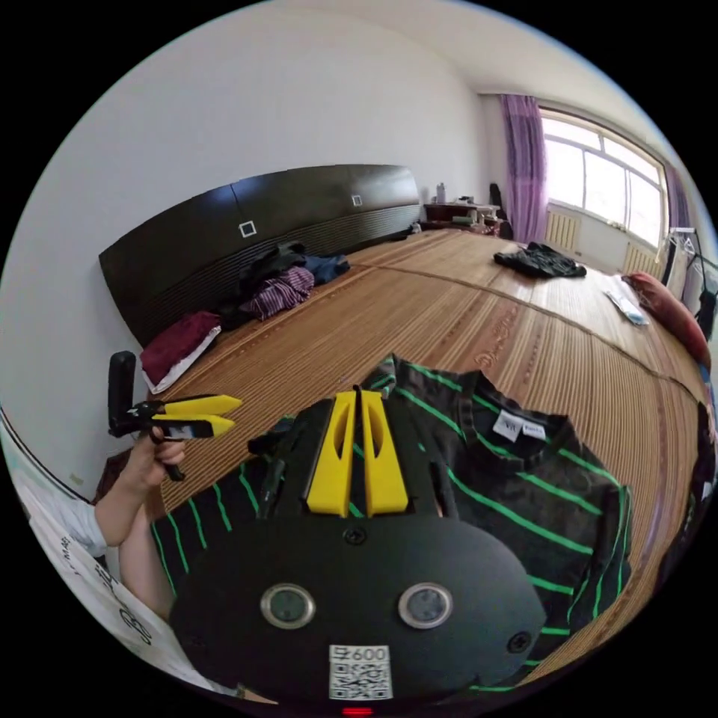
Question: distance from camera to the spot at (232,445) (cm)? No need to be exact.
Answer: 37 centimeters.

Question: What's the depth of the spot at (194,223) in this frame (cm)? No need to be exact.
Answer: 70 centimeters.

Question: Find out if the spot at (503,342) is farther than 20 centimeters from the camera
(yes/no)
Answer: Yes.

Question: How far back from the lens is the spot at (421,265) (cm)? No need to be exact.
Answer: 84 centimeters.

